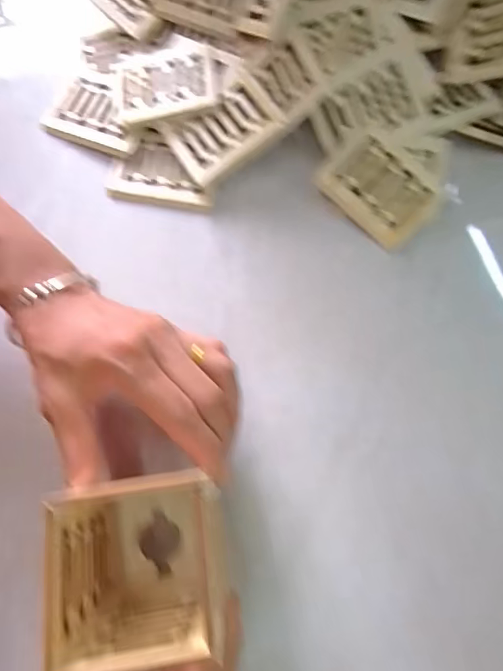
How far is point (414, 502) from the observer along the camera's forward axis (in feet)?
0.900

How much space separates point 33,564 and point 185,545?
0.095m

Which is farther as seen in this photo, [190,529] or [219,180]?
[219,180]

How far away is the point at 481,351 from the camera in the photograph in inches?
12.32

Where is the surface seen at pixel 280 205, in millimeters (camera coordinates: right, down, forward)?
(21, -97, 341)

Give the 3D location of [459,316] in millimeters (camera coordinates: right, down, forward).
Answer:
(147, -14, 323)

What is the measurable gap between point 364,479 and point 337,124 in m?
0.257

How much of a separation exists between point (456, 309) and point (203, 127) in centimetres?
23.0

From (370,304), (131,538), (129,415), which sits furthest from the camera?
(370,304)

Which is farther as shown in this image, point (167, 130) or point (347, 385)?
point (167, 130)

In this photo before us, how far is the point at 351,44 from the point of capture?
343 millimetres

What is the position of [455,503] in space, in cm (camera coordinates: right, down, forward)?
(12.2, 10.1, 27.3)

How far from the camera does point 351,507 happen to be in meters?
0.278

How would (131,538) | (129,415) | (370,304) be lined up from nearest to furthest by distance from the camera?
(131,538) < (129,415) < (370,304)

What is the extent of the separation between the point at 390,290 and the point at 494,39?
192 millimetres

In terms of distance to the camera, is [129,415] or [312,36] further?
[312,36]

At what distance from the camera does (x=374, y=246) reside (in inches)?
13.21

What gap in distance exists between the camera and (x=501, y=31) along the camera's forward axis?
32.3 cm

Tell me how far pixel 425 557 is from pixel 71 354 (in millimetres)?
228

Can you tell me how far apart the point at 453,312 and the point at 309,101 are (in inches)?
7.23

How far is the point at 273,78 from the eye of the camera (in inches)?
13.44

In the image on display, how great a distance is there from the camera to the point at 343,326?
32.3 centimetres

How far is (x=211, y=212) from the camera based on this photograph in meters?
0.342
